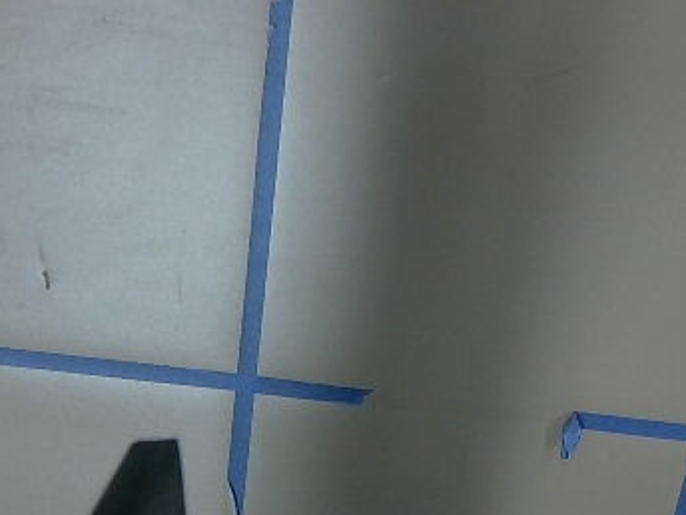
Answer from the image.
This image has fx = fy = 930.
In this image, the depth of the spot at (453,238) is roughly 450 mm.
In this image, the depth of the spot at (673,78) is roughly 417 mm.
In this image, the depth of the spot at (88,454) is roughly 502 mm.
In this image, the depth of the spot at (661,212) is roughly 440 mm.
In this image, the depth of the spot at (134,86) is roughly 431 mm.
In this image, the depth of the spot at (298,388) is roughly 483 mm.
